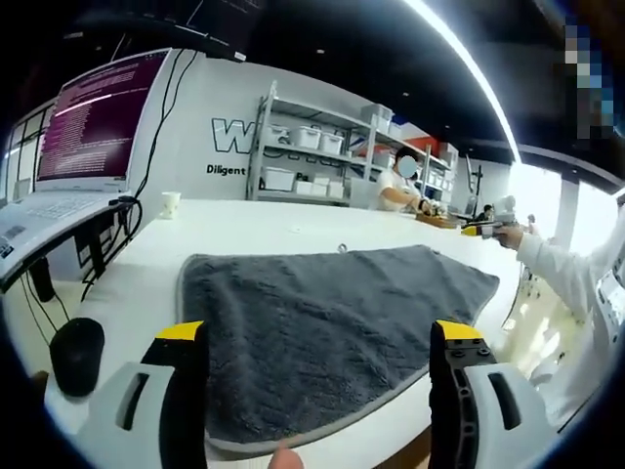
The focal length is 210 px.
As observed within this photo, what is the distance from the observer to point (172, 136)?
1.88 meters

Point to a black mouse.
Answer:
(76, 355)

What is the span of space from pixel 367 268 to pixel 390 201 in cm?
142.1

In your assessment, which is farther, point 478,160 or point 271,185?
point 478,160

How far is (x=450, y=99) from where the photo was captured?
242.8cm

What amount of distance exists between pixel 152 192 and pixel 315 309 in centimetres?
271.9

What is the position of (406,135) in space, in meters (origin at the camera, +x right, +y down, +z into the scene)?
(2.019, -2.239, 3.955)

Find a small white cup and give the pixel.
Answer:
[171, 203]

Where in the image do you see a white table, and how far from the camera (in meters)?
(244, 230), 0.566 meters

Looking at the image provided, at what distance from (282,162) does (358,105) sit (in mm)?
1834

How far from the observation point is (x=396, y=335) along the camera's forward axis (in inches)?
8.45

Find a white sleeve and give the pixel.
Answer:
(571, 278)

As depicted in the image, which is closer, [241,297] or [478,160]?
[241,297]

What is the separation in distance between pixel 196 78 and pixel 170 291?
2940 mm

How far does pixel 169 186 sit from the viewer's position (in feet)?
6.78

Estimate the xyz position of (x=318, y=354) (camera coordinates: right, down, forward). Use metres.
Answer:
(0.002, 0.117, 0.180)

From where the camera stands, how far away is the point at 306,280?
31.8 centimetres

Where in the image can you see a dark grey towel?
(322,322)

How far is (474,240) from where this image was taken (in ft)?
3.31

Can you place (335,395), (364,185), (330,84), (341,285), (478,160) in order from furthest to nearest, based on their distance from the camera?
(478,160) → (330,84) → (364,185) → (341,285) → (335,395)

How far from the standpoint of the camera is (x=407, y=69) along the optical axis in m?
2.00

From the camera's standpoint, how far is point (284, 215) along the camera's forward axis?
862mm
